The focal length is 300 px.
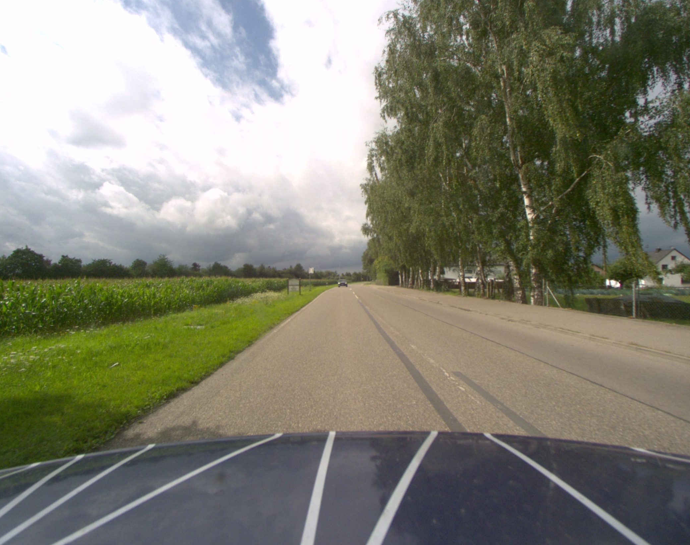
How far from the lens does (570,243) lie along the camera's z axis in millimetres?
13113

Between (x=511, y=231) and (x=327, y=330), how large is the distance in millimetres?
10413

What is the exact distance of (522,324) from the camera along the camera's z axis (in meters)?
9.32

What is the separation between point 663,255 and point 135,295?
8600 cm

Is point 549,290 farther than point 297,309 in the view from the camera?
No

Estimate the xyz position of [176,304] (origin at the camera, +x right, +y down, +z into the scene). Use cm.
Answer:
(-876, 168, 1520)

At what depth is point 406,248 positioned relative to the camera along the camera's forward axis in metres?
26.7

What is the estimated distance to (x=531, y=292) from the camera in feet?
46.1

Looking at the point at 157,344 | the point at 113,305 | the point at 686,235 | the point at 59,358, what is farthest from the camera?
the point at 113,305

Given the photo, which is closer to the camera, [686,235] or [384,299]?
[686,235]

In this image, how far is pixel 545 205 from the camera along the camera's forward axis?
462 inches

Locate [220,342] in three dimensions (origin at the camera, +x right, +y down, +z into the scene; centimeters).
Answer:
(-322, 180, 757)

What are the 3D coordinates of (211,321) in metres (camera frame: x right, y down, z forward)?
(-5.09, 1.87, 11.15)

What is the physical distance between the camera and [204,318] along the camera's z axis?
37.2ft

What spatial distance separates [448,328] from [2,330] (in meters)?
12.8

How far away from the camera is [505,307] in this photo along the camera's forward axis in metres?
13.9

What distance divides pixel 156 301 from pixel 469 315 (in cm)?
1397

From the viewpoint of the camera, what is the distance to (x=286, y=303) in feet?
64.3

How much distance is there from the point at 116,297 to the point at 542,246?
1744 cm

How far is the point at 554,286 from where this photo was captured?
12805 mm

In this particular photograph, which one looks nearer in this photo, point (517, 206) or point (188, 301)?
point (517, 206)

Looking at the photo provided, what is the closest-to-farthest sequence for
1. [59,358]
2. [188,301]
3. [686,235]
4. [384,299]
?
1. [59,358]
2. [686,235]
3. [188,301]
4. [384,299]

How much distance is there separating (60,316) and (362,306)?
511 inches
